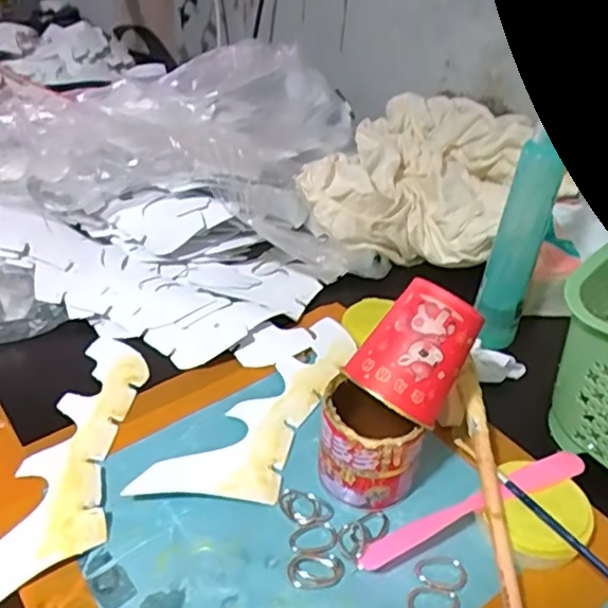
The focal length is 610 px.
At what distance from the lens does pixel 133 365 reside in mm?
479

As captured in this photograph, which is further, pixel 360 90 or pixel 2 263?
pixel 360 90

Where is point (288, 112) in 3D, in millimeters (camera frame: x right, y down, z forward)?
(-17, -206, 660)

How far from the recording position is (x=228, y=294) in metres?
0.527

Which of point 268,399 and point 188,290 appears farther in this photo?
point 188,290

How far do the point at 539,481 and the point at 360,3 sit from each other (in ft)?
1.793

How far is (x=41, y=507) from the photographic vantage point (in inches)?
14.82

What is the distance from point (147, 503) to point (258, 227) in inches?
9.07

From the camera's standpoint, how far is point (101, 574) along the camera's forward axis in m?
0.359

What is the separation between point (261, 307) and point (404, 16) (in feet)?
1.201

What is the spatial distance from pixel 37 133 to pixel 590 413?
1.456 ft

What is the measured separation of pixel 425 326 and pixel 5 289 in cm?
36.0

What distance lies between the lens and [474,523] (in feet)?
1.276

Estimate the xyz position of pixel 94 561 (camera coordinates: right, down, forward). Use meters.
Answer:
(-0.124, 0.153, 0.363)

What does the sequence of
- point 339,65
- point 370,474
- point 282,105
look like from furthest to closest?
point 339,65, point 282,105, point 370,474

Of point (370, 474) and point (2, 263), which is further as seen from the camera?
point (2, 263)

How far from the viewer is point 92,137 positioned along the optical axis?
0.502 metres

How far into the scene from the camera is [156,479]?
15.97 inches

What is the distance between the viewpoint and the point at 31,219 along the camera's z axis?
1.700 feet

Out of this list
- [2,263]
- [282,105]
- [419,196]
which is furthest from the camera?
[282,105]

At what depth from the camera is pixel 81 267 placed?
52.5cm

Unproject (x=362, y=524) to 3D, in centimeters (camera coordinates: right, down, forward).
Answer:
(3.7, 14.0, 38.7)

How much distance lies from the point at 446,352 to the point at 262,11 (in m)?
0.578
